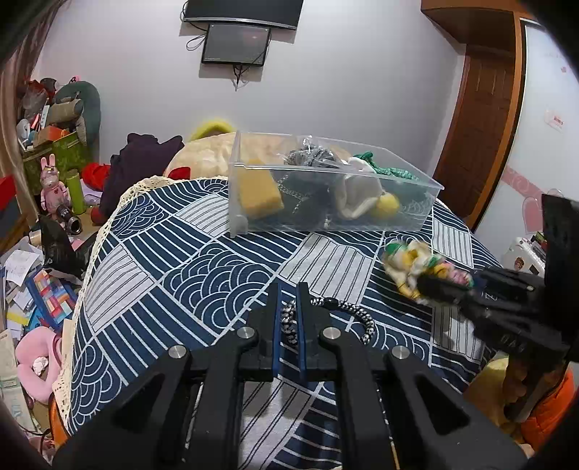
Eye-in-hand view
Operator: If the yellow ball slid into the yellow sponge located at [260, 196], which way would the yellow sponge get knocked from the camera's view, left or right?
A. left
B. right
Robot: A.
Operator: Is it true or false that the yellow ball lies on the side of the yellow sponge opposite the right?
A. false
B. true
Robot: A.
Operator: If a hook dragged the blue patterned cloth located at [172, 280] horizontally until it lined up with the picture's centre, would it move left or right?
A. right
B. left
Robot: A.
